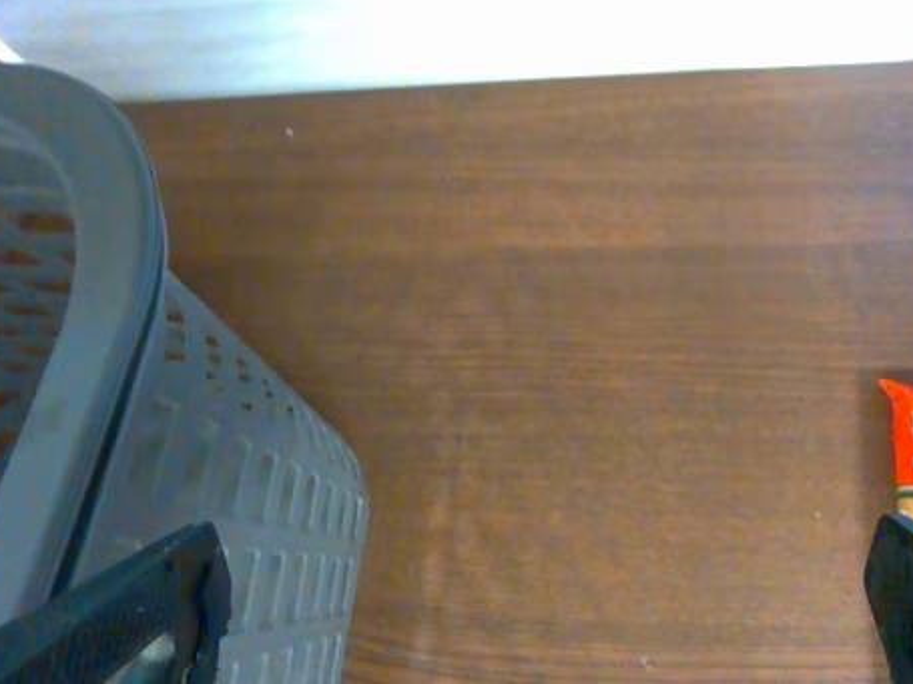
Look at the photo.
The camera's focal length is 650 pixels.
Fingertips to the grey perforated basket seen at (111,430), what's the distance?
106 mm from the fingertips.
